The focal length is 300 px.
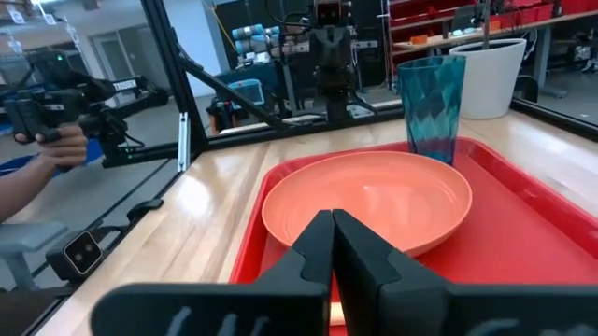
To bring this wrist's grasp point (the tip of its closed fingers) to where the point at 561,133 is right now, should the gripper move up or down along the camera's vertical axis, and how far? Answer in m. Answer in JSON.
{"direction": "up", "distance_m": 0.077}

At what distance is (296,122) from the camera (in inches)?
31.46

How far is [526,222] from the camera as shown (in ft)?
1.032

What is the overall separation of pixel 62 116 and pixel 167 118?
0.281 metres

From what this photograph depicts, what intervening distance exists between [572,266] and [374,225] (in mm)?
176

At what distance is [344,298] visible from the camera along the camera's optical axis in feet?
0.282

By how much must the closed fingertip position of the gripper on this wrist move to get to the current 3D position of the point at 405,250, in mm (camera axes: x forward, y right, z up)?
(154, 81, -53)

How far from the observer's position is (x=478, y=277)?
265 mm

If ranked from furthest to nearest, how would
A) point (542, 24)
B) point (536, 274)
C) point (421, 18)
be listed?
point (421, 18)
point (542, 24)
point (536, 274)

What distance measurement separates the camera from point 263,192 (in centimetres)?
45.3

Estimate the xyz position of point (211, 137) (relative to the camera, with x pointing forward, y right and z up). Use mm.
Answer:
(798, -236, 84)

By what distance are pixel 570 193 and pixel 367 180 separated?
0.236m

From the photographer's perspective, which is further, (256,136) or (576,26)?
(576,26)

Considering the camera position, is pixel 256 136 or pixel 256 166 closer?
pixel 256 166

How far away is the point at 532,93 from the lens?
2.172 feet

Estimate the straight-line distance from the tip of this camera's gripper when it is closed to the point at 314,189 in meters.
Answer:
0.333

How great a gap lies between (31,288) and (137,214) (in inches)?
6.50

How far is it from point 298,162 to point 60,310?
378mm

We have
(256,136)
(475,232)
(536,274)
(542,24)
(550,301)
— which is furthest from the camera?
(542,24)

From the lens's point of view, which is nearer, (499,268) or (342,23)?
(499,268)

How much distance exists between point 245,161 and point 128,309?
2.049 feet

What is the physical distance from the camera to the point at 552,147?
0.454 metres

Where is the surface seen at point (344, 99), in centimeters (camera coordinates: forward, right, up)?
(71.4, 10.3, 16.6)

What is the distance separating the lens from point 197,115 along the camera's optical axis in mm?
746

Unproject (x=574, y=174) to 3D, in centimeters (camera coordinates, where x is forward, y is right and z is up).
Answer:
(38.1, 34.9, -0.6)

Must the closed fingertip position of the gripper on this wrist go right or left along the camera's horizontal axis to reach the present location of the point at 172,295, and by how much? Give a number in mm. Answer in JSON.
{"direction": "left", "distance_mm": 25}

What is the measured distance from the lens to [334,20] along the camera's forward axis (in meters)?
0.544
